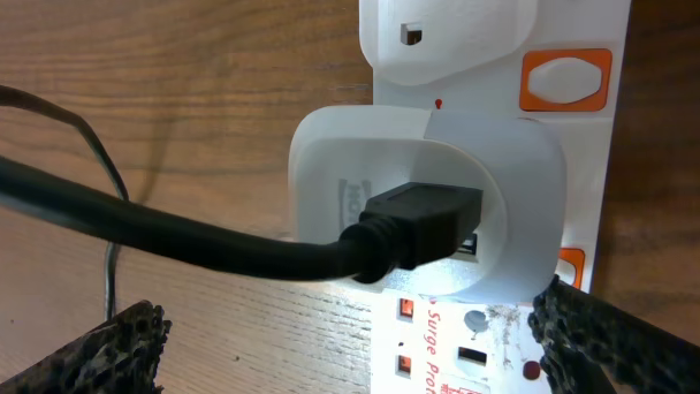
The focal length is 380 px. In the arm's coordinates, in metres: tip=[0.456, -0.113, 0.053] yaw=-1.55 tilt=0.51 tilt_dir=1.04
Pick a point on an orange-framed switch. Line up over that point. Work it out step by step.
Orange-framed switch: pixel (564, 82)
Spot straight below the gripper: (401, 248)
Offset right in the image ~ 0.049 m
Offset up in the image ~ 0.061 m
Image right, in the arm's axes = (cos(yaw), sin(yaw)) = (cos(-1.55), sin(-1.55)) = (0.021, -1.000)
Image up, in the arm's axes = (-sin(yaw), cos(yaw)) = (1.000, 0.021)
Move = offset right * image right + offset up * image up = 0.049 * (0.021, -1.000) + 0.061 * (1.000, 0.021) = (0.062, -0.048) m
Goal = tip + move = (0.456, -0.113) + (0.062, -0.048) = (0.518, -0.161) m
Distance to move = sqrt(0.062**2 + (-0.048)**2) = 0.078 m
Lined up already (within 0.02 m)? 0.078 >= 0.02, so no
